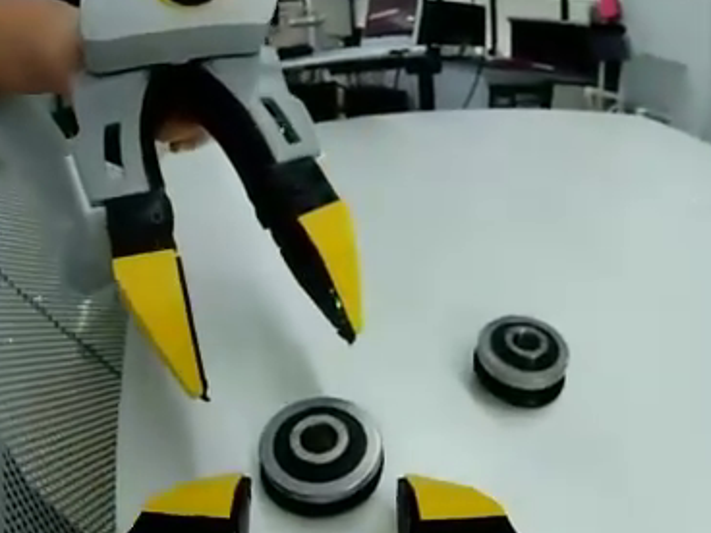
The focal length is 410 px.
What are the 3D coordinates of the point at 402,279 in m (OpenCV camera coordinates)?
(0.028, 0.007, 0.239)

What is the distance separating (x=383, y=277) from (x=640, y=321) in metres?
0.16

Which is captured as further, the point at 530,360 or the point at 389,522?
the point at 530,360

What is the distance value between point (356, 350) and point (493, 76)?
1.97m

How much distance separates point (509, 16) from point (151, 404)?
3.86 meters

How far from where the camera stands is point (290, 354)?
18.8 cm

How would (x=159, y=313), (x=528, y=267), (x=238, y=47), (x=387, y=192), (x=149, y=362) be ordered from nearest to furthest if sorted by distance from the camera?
(x=159, y=313) < (x=238, y=47) < (x=149, y=362) < (x=528, y=267) < (x=387, y=192)

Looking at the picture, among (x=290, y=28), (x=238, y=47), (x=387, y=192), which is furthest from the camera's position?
(x=290, y=28)

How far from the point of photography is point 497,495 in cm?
12.3

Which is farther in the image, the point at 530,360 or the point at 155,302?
the point at 530,360

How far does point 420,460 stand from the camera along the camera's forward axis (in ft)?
0.45

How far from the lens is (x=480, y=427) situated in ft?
0.49

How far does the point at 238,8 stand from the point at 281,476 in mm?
166

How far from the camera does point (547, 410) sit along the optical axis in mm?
153

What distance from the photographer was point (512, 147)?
47.7cm

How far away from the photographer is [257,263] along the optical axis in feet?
0.85

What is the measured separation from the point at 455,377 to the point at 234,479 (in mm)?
108

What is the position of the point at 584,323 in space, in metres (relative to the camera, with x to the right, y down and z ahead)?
(0.126, 0.030, 0.198)

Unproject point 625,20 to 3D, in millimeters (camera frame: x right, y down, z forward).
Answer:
(1557, -1385, 1622)

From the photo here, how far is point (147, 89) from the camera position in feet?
0.44

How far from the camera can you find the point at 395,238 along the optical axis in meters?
0.28

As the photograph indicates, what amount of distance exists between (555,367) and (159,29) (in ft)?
0.66
